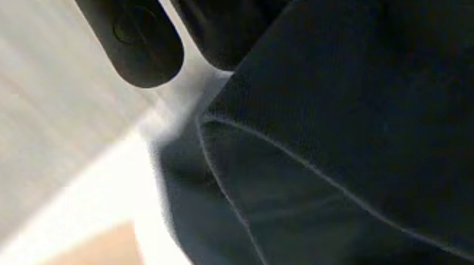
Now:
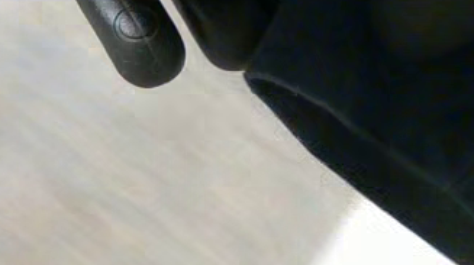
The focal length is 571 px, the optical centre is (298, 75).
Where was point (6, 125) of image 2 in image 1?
out of view
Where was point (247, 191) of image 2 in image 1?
out of view
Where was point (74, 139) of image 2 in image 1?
out of view
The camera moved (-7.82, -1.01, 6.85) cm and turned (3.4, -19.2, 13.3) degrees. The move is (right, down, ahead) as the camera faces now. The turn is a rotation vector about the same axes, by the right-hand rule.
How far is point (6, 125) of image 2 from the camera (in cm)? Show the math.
Same point in image 1: out of view, so can't triangulate
Estimated depth ~ 57.5 cm
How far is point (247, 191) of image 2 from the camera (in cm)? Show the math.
Same point in image 1: out of view, so can't triangulate
Estimated depth ~ 61.5 cm
